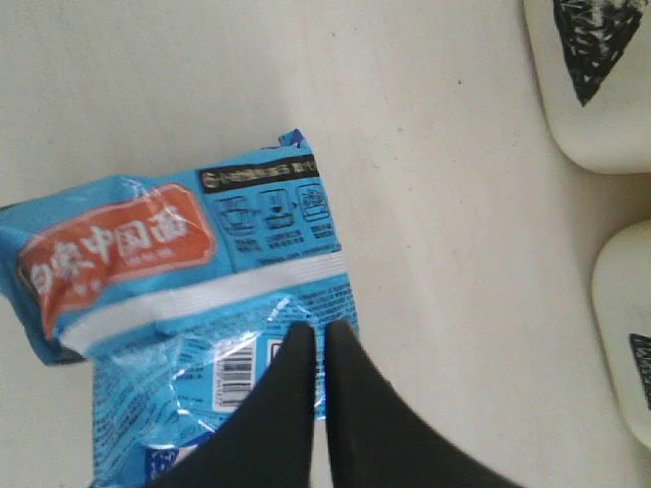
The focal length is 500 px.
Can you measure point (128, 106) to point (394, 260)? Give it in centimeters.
16.4 centimeters.
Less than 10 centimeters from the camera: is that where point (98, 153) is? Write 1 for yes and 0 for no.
0
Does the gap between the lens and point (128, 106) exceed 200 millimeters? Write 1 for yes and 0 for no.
1
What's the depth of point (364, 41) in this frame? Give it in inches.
11.6 inches.
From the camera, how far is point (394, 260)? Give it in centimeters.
29.1 centimeters.
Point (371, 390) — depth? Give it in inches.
3.4 inches.
